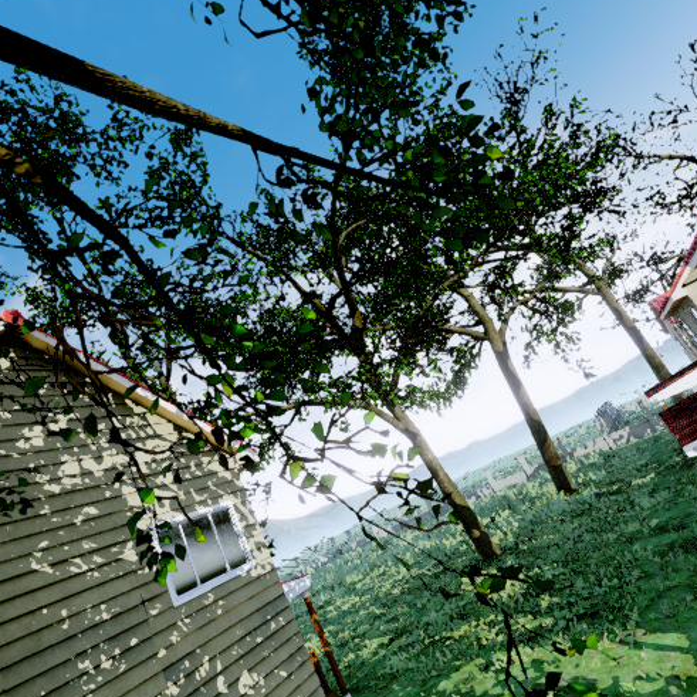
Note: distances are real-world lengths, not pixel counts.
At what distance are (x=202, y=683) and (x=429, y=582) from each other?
50.4ft

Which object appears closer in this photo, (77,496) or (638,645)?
(77,496)

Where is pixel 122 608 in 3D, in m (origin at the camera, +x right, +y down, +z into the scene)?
(-3.46, 3.97, 6.48)

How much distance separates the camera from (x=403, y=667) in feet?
39.4

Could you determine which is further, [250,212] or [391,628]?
[391,628]

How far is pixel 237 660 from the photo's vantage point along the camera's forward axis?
295 inches

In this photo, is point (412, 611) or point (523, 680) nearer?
point (523, 680)

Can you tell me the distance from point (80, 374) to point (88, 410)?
776 mm

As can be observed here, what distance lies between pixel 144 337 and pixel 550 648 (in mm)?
11391

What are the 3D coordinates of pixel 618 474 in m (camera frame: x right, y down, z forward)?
(13.69, 6.59, 24.61)

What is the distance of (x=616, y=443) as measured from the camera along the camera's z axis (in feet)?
120

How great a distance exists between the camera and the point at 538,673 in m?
9.12

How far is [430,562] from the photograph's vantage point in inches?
940

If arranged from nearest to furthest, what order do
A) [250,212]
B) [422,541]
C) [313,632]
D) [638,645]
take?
[250,212], [638,645], [313,632], [422,541]

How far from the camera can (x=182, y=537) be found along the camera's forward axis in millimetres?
7945

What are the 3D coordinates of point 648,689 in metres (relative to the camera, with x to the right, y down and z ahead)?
(4.62, 5.34, 7.38)

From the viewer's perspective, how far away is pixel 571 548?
16154 mm

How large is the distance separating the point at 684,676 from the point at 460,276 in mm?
16118

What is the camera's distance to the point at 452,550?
24.8 meters

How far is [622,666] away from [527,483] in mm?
29501

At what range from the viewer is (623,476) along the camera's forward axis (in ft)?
77.1

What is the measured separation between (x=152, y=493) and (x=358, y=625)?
1907cm

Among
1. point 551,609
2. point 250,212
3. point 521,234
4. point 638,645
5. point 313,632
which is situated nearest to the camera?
point 250,212
